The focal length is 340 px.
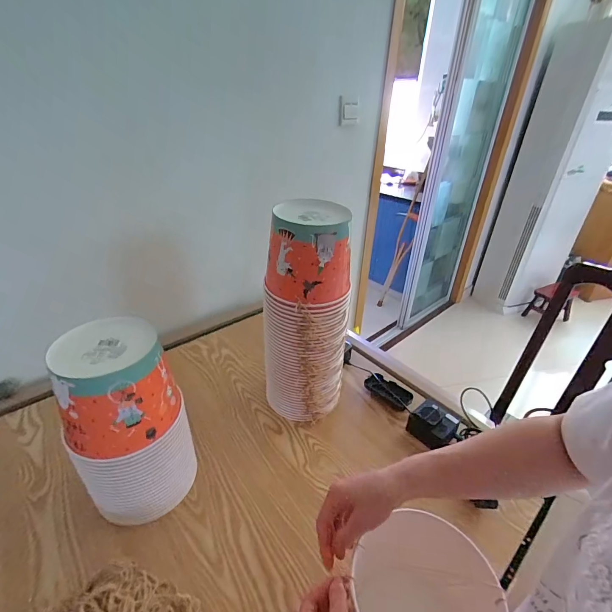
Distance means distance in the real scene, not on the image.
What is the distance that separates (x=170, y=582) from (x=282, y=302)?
429mm

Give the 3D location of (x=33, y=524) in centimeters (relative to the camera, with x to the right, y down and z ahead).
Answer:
(-43.2, 34.6, 53.8)

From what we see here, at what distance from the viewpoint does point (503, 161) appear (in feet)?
7.613

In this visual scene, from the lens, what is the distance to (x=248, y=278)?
3.820 ft

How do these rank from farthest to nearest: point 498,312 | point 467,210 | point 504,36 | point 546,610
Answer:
1. point 498,312
2. point 467,210
3. point 504,36
4. point 546,610

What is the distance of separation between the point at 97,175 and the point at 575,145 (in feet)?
8.399

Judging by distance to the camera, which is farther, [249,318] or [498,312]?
[498,312]

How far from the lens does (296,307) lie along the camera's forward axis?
563 millimetres

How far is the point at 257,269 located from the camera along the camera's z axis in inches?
44.58

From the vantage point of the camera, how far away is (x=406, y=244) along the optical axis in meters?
2.273

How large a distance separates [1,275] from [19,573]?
710 mm

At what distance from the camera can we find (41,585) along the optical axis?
0.464 meters

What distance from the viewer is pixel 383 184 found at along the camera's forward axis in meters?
2.615

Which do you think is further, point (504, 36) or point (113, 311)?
point (504, 36)

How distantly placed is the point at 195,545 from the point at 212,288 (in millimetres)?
773

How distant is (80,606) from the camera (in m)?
0.418

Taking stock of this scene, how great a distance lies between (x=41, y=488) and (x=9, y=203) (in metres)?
0.652

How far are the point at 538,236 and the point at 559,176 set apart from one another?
42.1 cm

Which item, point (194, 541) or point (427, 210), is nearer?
point (194, 541)

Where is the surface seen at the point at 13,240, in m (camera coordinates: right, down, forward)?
(-0.734, -0.163, 0.849)

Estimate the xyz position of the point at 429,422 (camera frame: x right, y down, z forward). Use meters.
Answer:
(0.246, 0.233, 0.674)

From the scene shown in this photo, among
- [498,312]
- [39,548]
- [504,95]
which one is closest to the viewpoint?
[39,548]

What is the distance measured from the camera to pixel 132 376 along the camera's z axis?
429 millimetres
